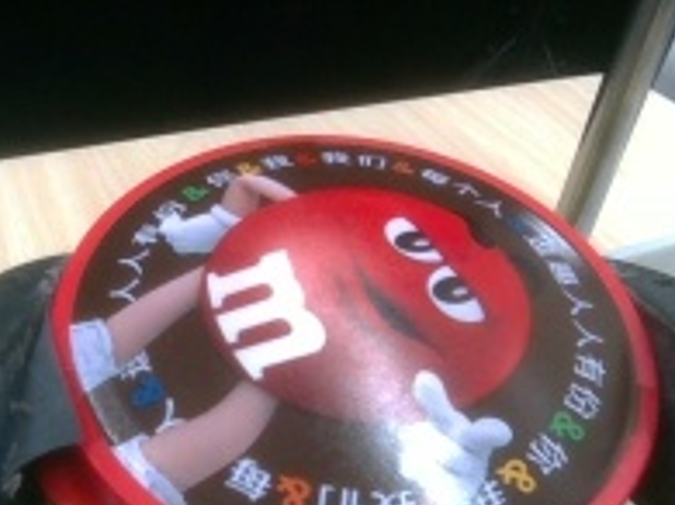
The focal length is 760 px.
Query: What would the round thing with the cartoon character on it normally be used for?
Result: It looks like a candy container or its lid, normally used for holding or covering sweets.
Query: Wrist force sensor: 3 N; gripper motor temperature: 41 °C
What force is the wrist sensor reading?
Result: 3 N
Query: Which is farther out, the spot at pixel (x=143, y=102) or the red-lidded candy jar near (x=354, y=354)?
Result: the spot at pixel (x=143, y=102)
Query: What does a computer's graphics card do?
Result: It produces the images that are shown on the screen.
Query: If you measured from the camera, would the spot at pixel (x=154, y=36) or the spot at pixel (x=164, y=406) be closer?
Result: the spot at pixel (x=164, y=406)
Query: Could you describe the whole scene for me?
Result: A round, red-rimmed object printed with a red M&M's character and a ring of Chinese characters fills most of the view. Dark gripper parts show on either side of it, with a light wood-look surface behind. A metal post stands at the right, and the background is black.
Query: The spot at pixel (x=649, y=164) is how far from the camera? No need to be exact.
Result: about 478 millimeters
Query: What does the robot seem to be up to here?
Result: It seems to be gripping or about to grip the round object between its dark jaws.
